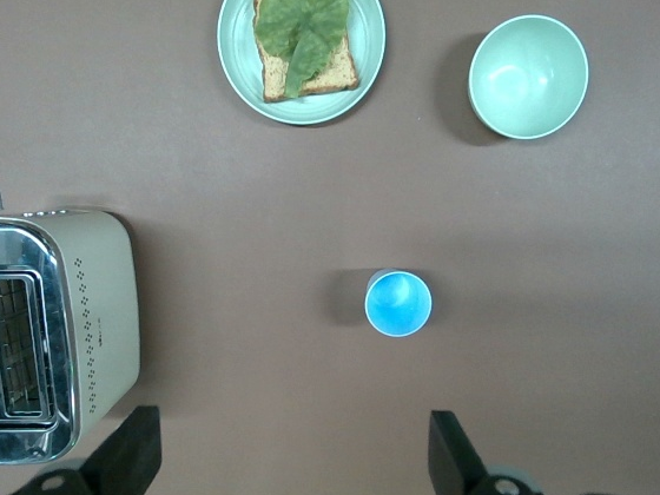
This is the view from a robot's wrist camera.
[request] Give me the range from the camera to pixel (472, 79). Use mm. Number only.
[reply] 537
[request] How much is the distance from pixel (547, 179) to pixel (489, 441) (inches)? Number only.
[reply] 14.6
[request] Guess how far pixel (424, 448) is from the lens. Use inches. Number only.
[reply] 25.2
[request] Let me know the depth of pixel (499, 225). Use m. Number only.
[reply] 0.601
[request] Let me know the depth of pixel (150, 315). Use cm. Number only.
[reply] 61.5
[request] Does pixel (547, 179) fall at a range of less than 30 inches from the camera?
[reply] Yep.
